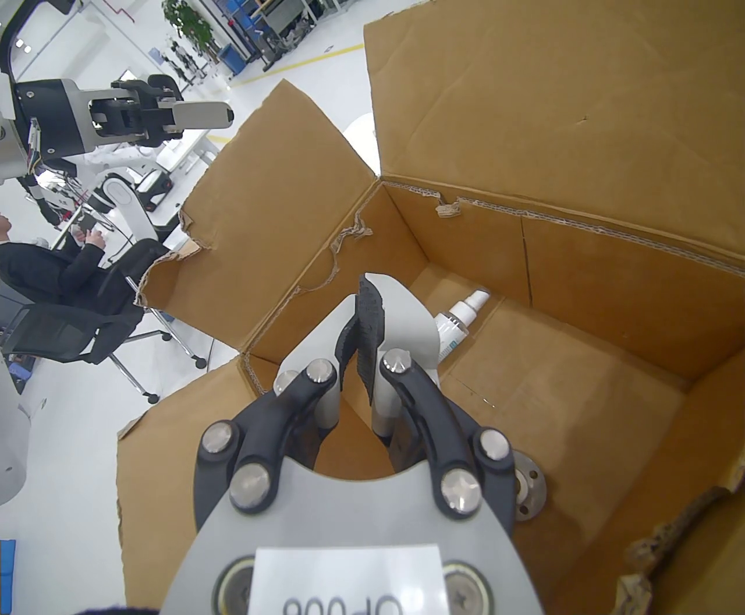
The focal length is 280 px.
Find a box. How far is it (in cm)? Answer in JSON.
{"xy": [562, 156], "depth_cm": 14.8}
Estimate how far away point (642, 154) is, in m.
0.120
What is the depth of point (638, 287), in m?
0.162
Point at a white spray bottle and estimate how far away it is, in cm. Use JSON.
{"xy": [451, 323], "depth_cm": 30.0}
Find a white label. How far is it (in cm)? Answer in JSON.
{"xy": [384, 579], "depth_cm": 4.4}
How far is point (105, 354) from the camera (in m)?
1.406
